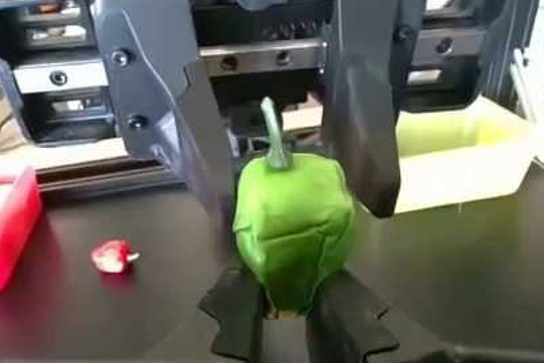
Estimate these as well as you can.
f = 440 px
Which is horizontally closer to the right edge of the image, the red pepper at pixel (112, 256) or the green pepper at pixel (294, 223)?
Answer: the green pepper
If the camera turned away from the red pepper at pixel (112, 256) by mistake, from which edge of the view would the red pepper at pixel (112, 256) leave, right or left?
Answer: left
Flicking between left and right images of a stereo camera here, which would appear to jump more: the red pepper at pixel (112, 256) or the green pepper at pixel (294, 223)?
Answer: the green pepper
